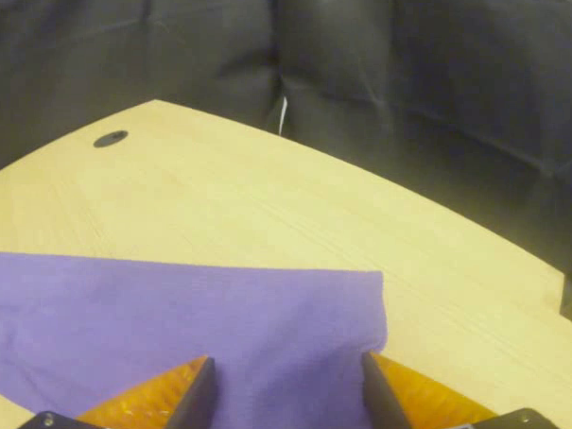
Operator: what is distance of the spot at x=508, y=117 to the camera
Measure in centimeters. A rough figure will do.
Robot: ~34 centimeters
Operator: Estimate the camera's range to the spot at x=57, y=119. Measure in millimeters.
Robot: ~421 millimeters
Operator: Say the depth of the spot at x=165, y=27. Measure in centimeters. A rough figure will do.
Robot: ~36 centimeters
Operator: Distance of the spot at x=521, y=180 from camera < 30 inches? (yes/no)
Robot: yes
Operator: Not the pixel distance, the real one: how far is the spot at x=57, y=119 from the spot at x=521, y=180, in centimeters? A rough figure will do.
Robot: ~82 centimeters
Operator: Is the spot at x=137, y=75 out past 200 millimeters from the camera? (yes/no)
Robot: yes
